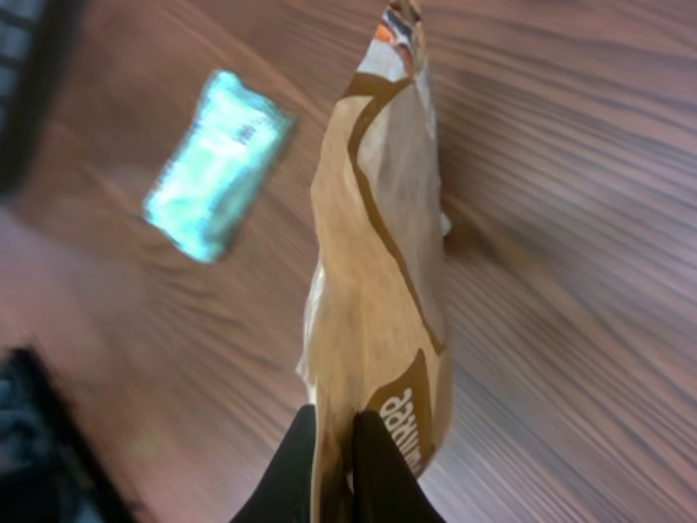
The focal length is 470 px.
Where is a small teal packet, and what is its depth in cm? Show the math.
Location: (198, 202)
Endpoints: (176, 244), (254, 93)
Size in the image = √((254 − 176)² + (244 − 93)²) = 170 px
True size ≈ 12.1 cm
Depth = focal length × true size / size in the image = 470 × 12.1 / 170 = 33.5 cm
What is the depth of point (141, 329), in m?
0.396
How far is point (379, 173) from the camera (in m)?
0.115
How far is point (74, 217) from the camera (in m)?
0.446
